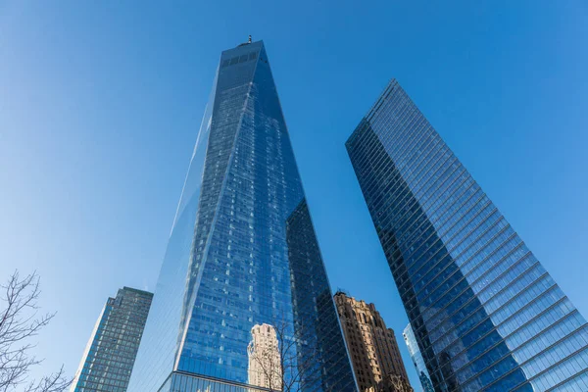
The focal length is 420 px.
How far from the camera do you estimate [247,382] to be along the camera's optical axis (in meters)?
75.8

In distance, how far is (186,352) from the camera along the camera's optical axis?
7394 centimetres

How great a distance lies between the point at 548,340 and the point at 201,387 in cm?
6319

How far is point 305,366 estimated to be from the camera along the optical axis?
45.9 feet

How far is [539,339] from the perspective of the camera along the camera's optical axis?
79250 millimetres

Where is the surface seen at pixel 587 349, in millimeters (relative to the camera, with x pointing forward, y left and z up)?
(72188, -50518, -26397)

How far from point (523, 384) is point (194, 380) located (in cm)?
6008

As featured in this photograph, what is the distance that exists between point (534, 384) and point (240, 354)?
178ft

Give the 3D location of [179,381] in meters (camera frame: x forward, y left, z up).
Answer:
(68.81, 18.73, -30.47)

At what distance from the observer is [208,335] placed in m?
79.0

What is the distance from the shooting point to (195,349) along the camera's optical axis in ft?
247

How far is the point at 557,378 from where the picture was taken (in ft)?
241

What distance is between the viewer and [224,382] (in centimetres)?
7312

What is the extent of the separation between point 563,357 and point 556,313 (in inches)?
318

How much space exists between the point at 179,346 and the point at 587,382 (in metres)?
69.2

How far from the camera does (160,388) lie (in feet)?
240

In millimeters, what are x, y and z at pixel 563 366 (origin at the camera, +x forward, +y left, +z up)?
(73750, -47303, -29898)

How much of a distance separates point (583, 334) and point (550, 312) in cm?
666
